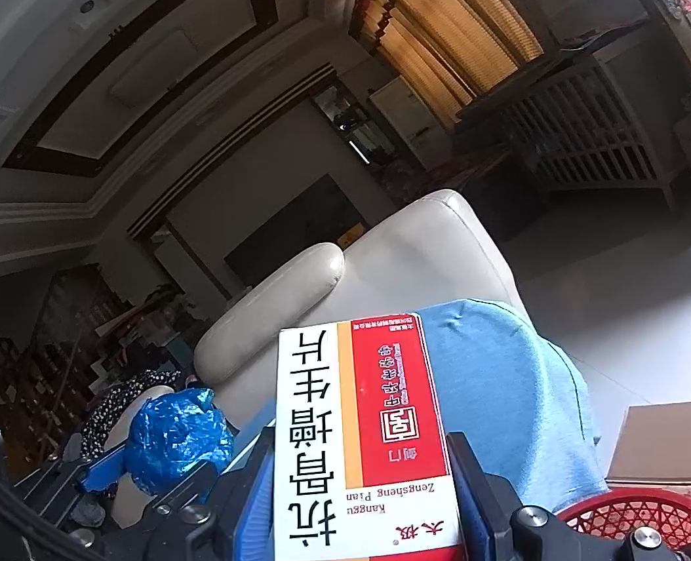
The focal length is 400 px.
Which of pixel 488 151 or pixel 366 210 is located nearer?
pixel 488 151

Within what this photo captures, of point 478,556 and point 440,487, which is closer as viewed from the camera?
point 478,556

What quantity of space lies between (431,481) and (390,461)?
0.039 feet

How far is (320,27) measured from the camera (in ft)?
13.976

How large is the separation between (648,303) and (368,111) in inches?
171.72

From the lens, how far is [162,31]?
2.730 m

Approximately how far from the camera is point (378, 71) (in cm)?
484.5

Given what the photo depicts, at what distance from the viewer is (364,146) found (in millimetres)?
4998

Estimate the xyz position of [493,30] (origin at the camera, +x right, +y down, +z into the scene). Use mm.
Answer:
(1130, -2021, 2611)

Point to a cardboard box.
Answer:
[687,440]

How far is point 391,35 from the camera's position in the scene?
157.13 inches

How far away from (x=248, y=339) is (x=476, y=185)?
2287 mm

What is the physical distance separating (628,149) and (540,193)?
3.634ft

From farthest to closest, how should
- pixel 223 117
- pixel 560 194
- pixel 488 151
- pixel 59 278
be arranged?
pixel 223 117
pixel 59 278
pixel 488 151
pixel 560 194

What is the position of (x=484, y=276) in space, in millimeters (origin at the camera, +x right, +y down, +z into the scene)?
(381, -17, 1074)

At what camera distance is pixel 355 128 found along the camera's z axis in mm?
4978

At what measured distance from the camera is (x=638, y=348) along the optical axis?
109.3 centimetres

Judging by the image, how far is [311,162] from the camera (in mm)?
4988
